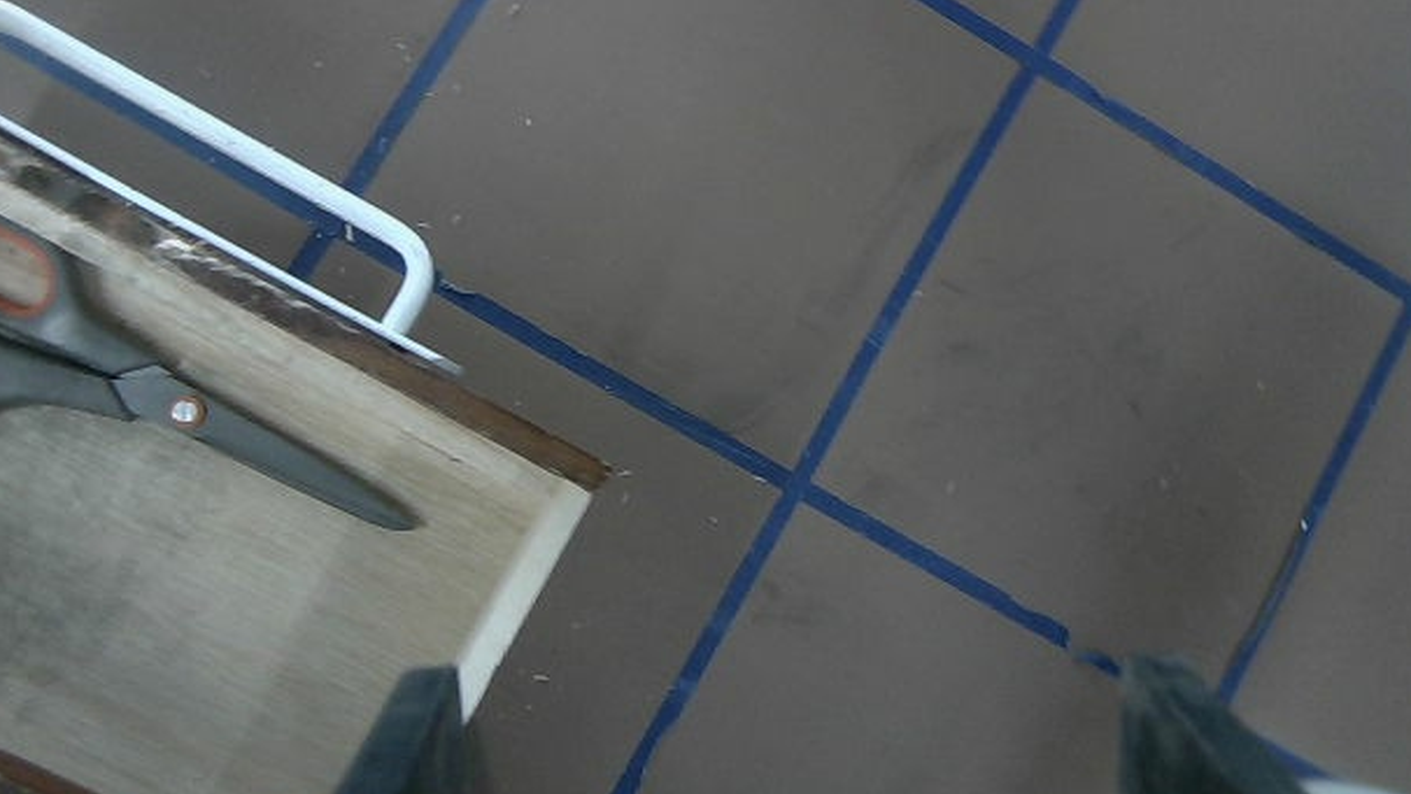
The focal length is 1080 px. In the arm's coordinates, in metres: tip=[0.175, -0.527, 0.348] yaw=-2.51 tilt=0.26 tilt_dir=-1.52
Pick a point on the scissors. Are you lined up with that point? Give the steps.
Scissors: pixel (29, 350)
Where the gripper would land: (634, 511)
Offset right in the image ≈ -0.198 m
Offset up in the image ≈ 0.067 m
Image right, in the arm's axes = (cos(yaw), sin(yaw)) = (cos(-2.51), sin(-2.51)) = (-0.807, -0.590)
Image up, in the arm's axes = (-sin(yaw), cos(yaw)) = (0.590, -0.807)
Move = offset right * image right + offset up * image up = -0.198 * (-0.807, -0.590) + 0.067 * (0.590, -0.807) = (0.199, 0.063) m
Goal = tip + move = (0.175, -0.527) + (0.199, 0.063) = (0.374, -0.464) m
Length of the move = sqrt(0.199^2 + 0.063^2) = 0.209 m
Lined up (within 0.02 m)? 0.209 >= 0.02, so no
